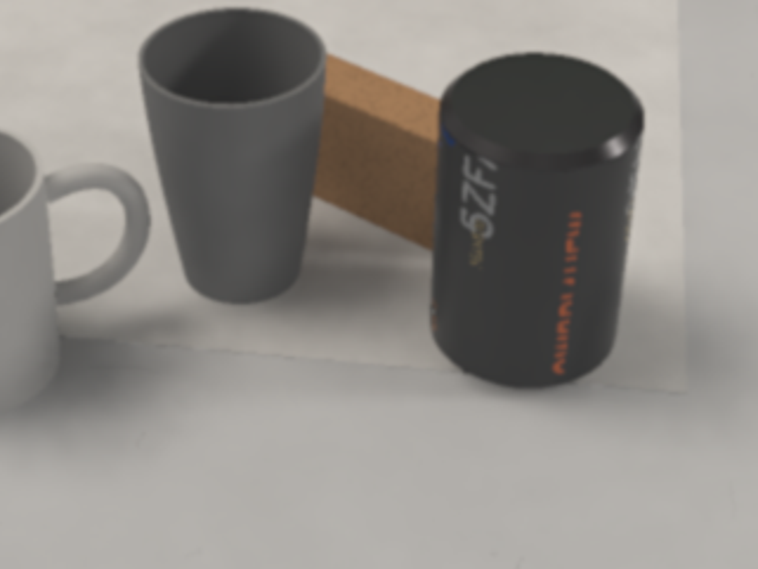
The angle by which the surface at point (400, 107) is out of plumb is 90°.
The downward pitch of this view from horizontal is 39°.
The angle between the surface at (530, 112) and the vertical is 90°.
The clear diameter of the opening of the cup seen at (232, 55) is 6.8 centimetres.
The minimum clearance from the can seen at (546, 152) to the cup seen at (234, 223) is 4.8 centimetres.
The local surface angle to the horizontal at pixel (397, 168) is 90°.
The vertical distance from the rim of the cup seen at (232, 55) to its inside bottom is 9.8 centimetres.
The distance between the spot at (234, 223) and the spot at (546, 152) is 13.6 centimetres.
